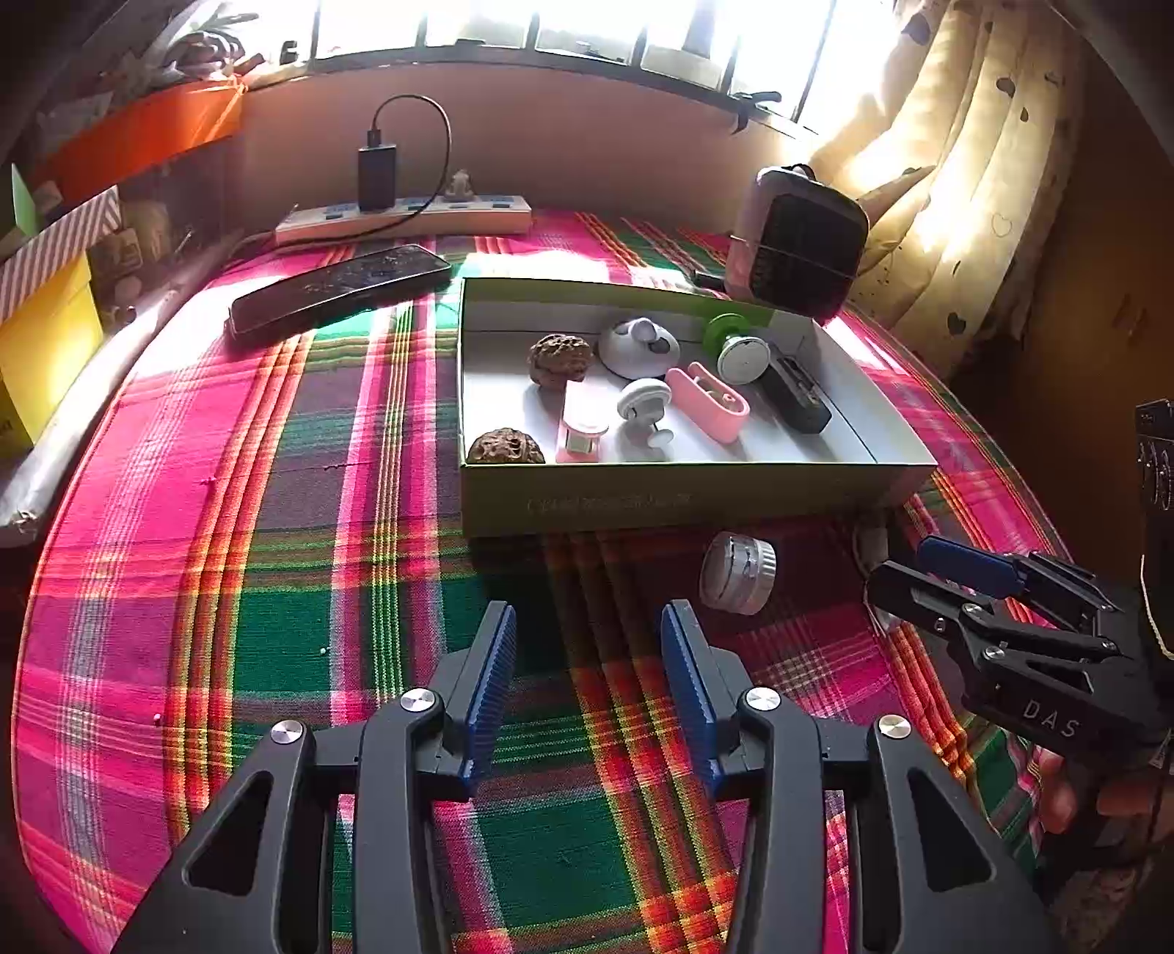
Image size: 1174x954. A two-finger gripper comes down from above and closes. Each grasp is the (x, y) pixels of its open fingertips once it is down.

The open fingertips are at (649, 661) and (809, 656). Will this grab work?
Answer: No

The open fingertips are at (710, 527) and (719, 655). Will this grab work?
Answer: No

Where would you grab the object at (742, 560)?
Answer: [[672, 580], [773, 594]]

